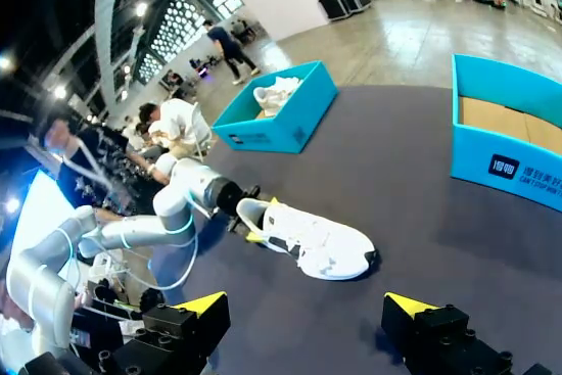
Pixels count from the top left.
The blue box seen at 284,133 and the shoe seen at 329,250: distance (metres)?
0.347 metres
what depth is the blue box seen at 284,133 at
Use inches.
21.2 inches
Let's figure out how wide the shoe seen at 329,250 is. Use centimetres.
8.8 centimetres
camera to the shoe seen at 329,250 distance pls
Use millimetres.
356 millimetres
